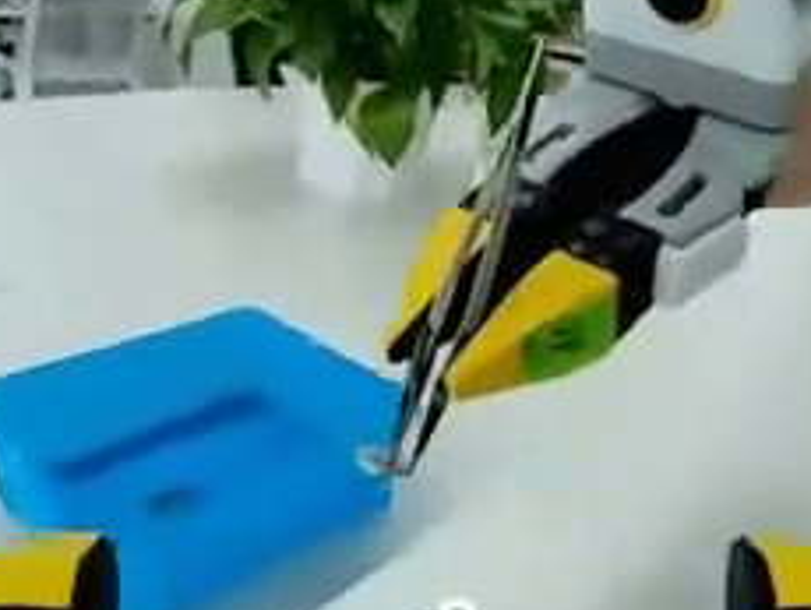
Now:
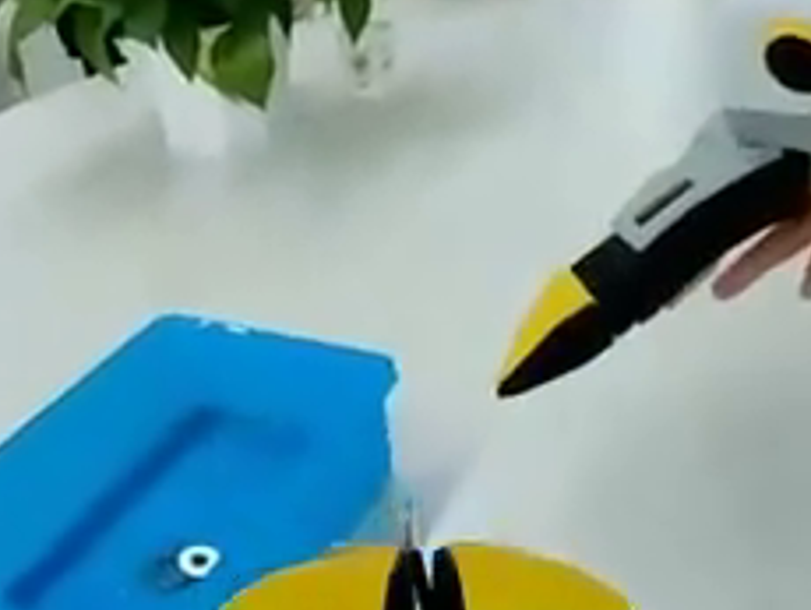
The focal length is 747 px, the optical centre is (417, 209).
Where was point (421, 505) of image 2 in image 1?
[396, 530]
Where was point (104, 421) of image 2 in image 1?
[169, 370]
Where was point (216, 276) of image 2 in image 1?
[303, 295]
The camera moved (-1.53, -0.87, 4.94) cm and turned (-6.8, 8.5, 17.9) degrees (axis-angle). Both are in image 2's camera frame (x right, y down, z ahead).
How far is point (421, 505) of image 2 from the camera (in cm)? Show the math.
In image 1: (396, 530)
Lens distortion: too large to triangulate
Depth ≈ 27.5 cm
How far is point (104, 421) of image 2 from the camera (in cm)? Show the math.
In image 1: (169, 370)
Lens distortion: too large to triangulate
Depth ≈ 28.4 cm
